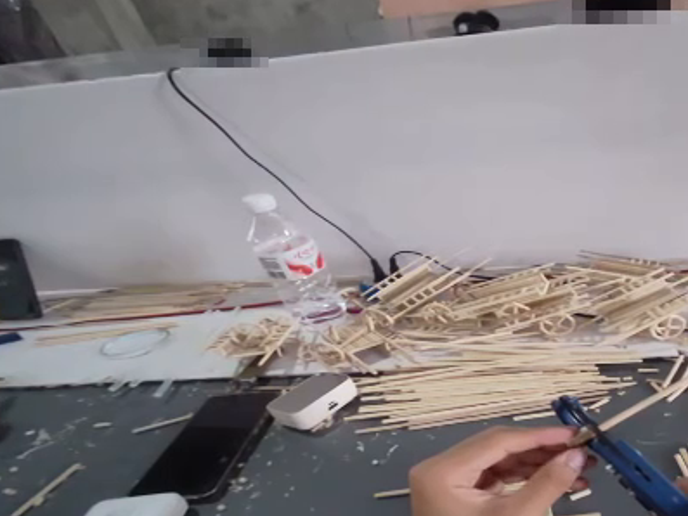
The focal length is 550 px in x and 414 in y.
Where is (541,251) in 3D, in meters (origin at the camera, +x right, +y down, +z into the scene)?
(0.291, -0.018, 0.795)

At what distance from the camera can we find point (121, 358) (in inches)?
33.47

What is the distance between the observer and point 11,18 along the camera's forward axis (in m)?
8.583

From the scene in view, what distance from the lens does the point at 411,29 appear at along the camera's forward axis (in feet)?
13.099

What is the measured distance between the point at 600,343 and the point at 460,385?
6.68 inches

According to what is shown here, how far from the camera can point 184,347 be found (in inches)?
32.56

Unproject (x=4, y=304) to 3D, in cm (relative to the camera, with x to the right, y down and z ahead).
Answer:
(-55.2, 12.2, 119.0)

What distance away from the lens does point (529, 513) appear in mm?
238

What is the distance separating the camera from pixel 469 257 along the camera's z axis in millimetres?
827

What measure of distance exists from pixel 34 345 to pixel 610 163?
900 mm

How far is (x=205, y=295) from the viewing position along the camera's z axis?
1039mm

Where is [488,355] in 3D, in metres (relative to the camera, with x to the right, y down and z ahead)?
(0.155, 0.140, 0.581)

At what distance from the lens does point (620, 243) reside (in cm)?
74.4

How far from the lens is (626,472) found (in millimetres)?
239
